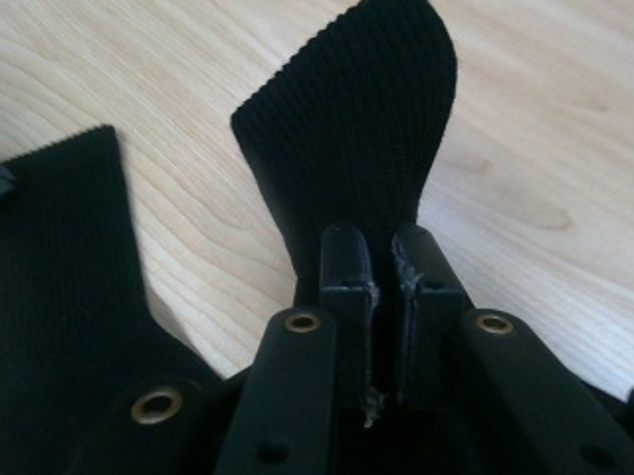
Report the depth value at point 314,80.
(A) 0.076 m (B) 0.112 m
B
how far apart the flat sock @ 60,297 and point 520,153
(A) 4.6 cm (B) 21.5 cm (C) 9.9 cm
B
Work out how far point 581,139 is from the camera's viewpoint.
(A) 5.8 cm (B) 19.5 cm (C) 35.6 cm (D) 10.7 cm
B
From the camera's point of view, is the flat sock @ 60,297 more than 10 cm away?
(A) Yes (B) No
A
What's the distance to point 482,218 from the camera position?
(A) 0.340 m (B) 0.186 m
B
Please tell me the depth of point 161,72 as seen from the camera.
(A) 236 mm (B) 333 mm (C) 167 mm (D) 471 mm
A
